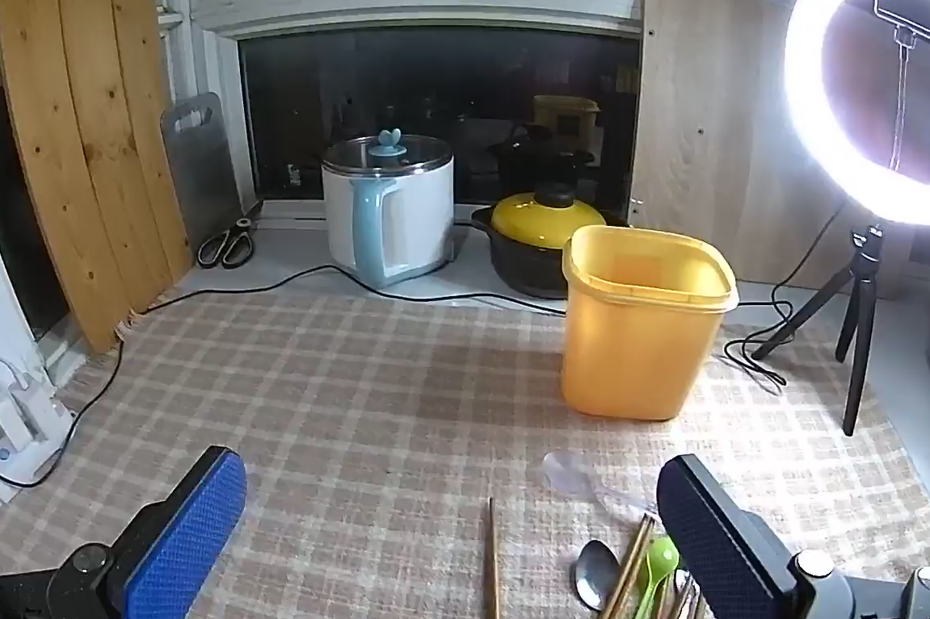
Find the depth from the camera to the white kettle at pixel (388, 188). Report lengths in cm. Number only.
53.6

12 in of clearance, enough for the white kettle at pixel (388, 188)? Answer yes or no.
yes

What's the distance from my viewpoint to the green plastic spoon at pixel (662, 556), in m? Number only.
0.291

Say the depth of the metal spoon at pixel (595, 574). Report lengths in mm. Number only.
295

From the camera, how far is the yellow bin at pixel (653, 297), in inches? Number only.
13.2

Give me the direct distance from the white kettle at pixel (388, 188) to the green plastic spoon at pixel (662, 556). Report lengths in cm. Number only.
44.5

